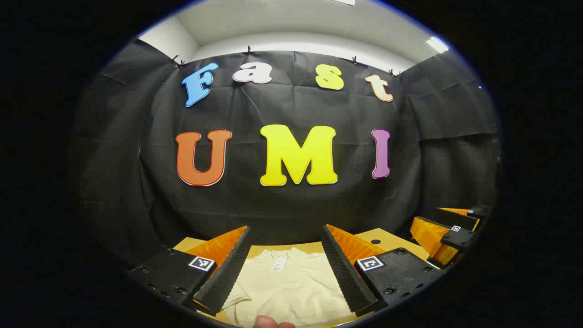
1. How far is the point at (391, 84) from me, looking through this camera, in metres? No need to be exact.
Approximately 0.65 metres.
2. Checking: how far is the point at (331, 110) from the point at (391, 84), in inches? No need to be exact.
Just about 23 inches.
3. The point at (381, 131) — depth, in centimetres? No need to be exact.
Somewhere near 64 centimetres.
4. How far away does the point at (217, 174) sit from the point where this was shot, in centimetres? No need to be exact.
It's roughly 58 centimetres from the lens.
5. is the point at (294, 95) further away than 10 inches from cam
yep
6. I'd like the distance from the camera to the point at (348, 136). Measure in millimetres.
Around 633 millimetres.
